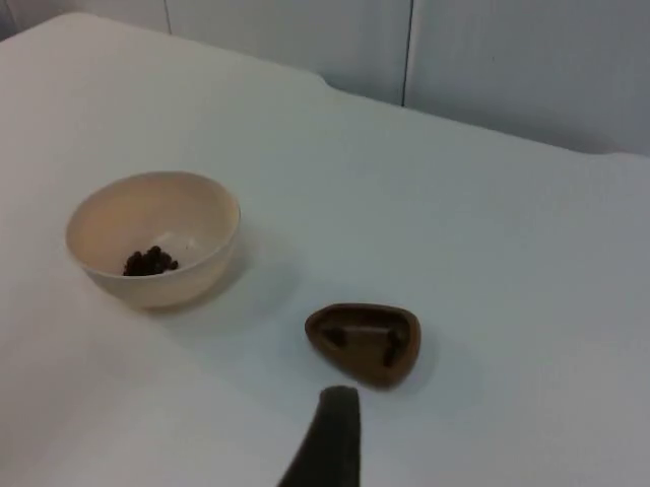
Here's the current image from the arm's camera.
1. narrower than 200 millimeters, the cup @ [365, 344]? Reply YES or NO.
YES
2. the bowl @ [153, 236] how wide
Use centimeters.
14.2 centimeters
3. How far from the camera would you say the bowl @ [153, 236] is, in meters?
0.603 meters
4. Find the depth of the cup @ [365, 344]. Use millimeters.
515 millimeters
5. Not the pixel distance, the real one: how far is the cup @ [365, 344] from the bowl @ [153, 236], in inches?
9.3 inches
